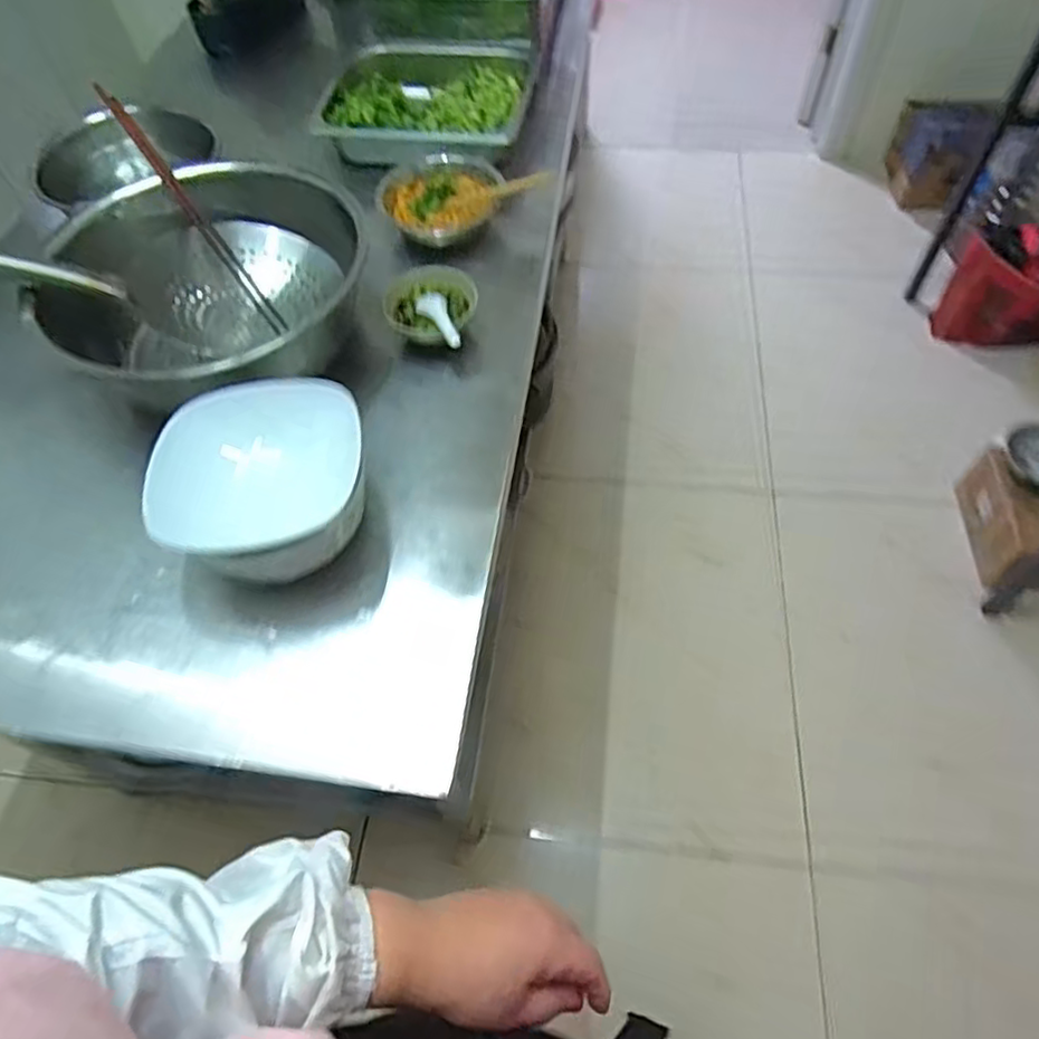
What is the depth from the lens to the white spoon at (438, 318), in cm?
84.9
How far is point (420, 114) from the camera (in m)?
1.10
